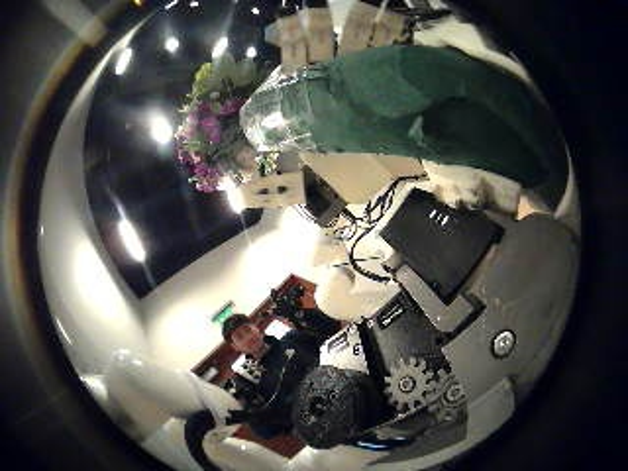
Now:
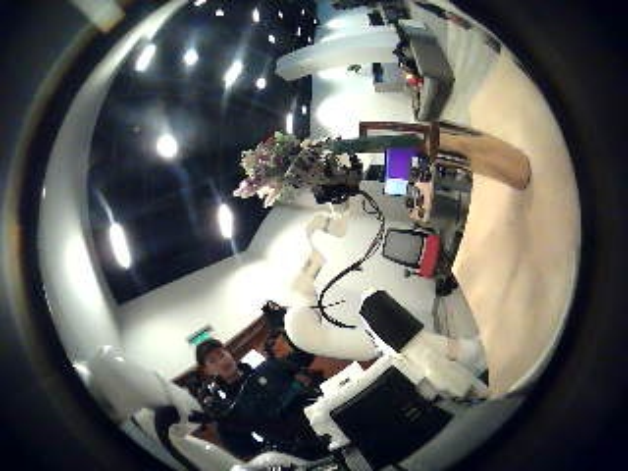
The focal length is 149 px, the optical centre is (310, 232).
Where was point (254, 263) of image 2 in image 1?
[266, 235]
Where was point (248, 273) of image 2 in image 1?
[261, 245]
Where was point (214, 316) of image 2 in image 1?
[234, 293]
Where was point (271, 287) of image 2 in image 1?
[288, 255]
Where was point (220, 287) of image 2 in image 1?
[237, 263]
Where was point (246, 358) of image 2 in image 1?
[270, 328]
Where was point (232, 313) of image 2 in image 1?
[252, 286]
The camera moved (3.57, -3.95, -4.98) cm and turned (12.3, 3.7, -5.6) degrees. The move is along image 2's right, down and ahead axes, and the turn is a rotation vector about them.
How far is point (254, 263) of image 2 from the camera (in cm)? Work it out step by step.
Same point in image 1: (266, 235)
Lens distortion: small
Corrected for the turn = (266, 235) rotated by (-12.3, -3.7, 5.6) degrees = (252, 263)
Disparity in x = 252 − 254 = -2 px, too small to triangulate
Estimated depth ≈ 259.7 cm
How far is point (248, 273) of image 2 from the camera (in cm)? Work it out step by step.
Same point in image 1: (261, 245)
Lens distortion: small
Corrected for the turn = (261, 245) rotated by (-12.3, -3.7, 5.6) degrees = (245, 273)
Disparity in x = 245 − 248 = -3 px, too small to triangulate
Estimated depth ≈ 233.7 cm
